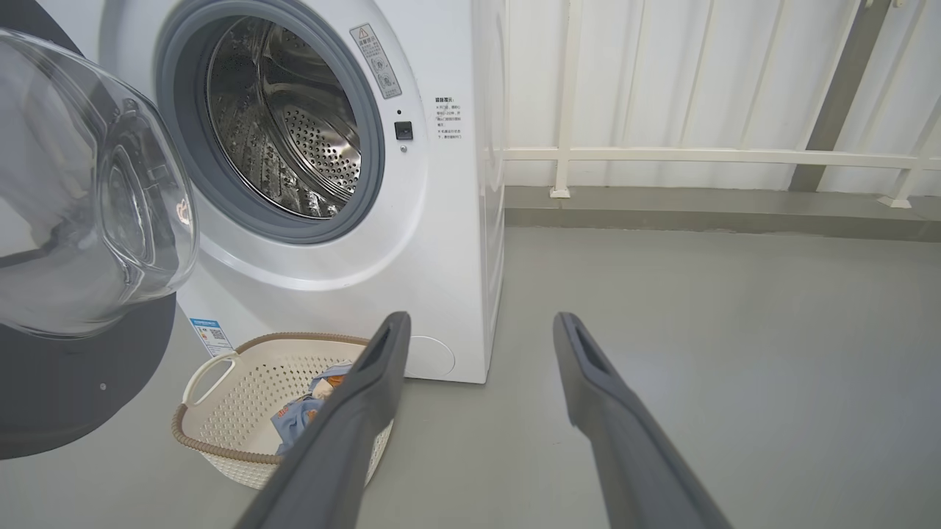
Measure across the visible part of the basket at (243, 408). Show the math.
Real size ≈ 21.6 cm
Opposite edges: (207, 459), (299, 333)
Apparent size = √((299 - 207)² + (459 - 333)²) = 156 px
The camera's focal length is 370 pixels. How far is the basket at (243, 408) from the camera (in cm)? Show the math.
Depth = focal length · real size / apparent size = 370 · 21.6 / 156 = 51.2 cm
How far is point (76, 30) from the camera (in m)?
0.422
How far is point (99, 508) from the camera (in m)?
0.494
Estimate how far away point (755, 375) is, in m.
0.645
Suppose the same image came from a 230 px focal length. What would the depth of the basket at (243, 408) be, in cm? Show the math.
Depth = focal length · real size / apparent size = 230 · 21.6 / 156 = 31.8 cm
